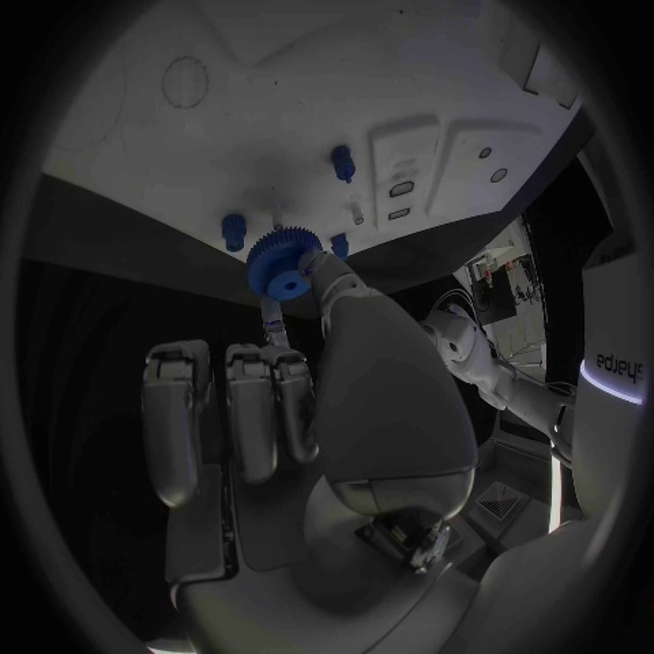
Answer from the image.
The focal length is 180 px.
### What's the spatial distance between pixel column 380, row 136 and pixel column 432, row 217, in centimetres?
15.2

### What's the distance to pixel column 375, row 181 from the camera position, in centimetres?
13.1

### Assess if pixel column 230, row 228 is at a larger distance from the camera than pixel column 380, row 136.
Yep.

### Which lies at the greater depth: pixel column 290, row 147 or pixel column 432, row 217?
pixel column 432, row 217

